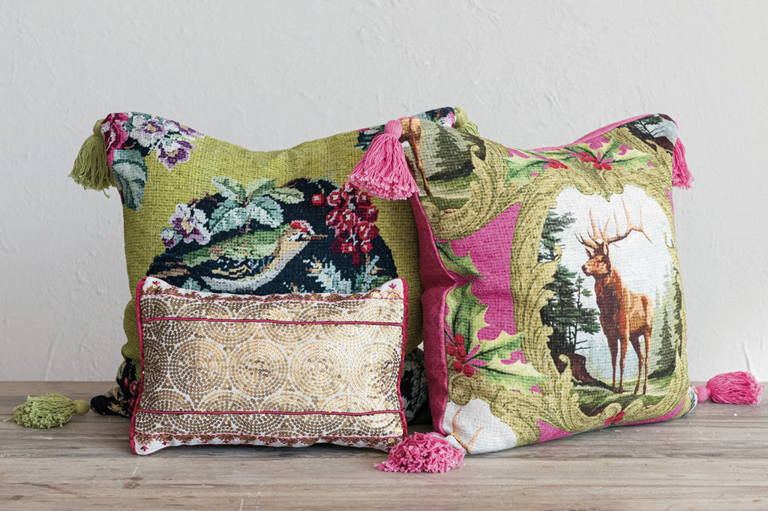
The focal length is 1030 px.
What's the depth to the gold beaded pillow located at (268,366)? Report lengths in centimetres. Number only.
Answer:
141.0
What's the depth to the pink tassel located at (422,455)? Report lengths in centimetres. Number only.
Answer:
138.7
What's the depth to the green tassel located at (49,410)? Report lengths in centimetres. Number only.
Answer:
155.6
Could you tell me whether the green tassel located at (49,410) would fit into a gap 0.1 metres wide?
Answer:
yes
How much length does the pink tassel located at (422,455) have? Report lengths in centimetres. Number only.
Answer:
12.0
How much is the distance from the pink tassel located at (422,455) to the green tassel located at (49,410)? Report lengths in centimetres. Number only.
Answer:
58.4
